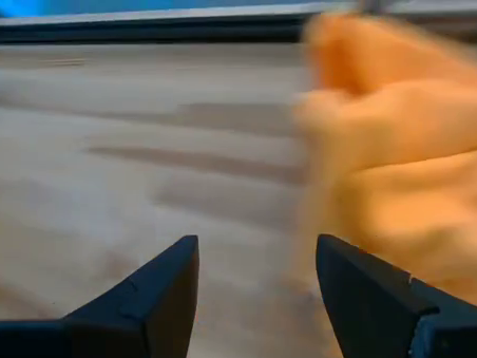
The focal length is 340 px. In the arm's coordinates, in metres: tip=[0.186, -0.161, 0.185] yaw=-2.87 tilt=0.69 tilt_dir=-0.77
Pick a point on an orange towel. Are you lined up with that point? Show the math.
Orange towel: at (433, 133)
Going straight down, the gripper lands at: (333, 261)
Offset right in the picture ≈ 0.067 m
Offset up in the picture ≈ 0.064 m
Picture right, in the arm's axes = (cos(yaw), sin(yaw)) = (cos(-2.87), sin(-2.87)) = (-0.963, -0.268)
Picture up, in the arm's axes = (-sin(yaw), cos(yaw)) = (0.268, -0.963)
Move = offset right × picture right + offset up × picture up = 0.067 × (-0.963, -0.268) + 0.064 × (0.268, -0.963) = (-0.047, -0.080) m
Goal = tip + move = (0.186, -0.161) + (-0.047, -0.080) = (0.139, -0.241) m
Distance to move = √((-0.047)² + (-0.080)²) = 0.093 m
Lined up (within 0.02 m)? 0.093 ≥ 0.02, so no
